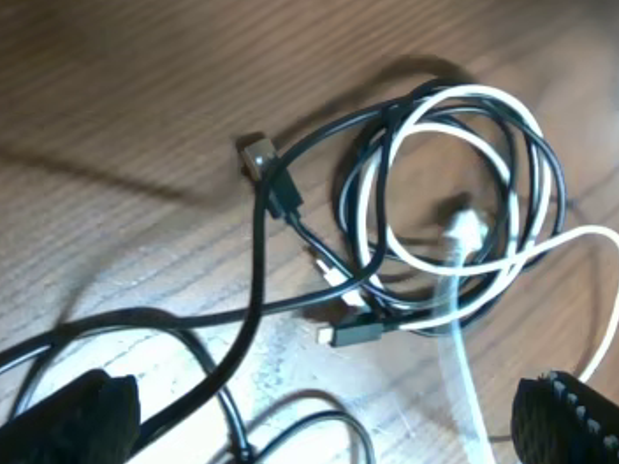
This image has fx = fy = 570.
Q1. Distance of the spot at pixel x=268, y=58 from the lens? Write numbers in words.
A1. Twenty-two centimetres

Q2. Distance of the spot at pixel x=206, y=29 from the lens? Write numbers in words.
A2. Twenty-one centimetres

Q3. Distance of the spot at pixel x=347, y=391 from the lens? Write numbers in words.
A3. Twenty-four centimetres

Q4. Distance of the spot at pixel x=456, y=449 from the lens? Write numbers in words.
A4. Twenty-seven centimetres

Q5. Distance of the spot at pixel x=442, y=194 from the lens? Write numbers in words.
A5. Twenty-five centimetres

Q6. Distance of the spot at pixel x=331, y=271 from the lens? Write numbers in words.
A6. Twenty-three centimetres

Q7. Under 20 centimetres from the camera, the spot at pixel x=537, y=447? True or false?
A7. True

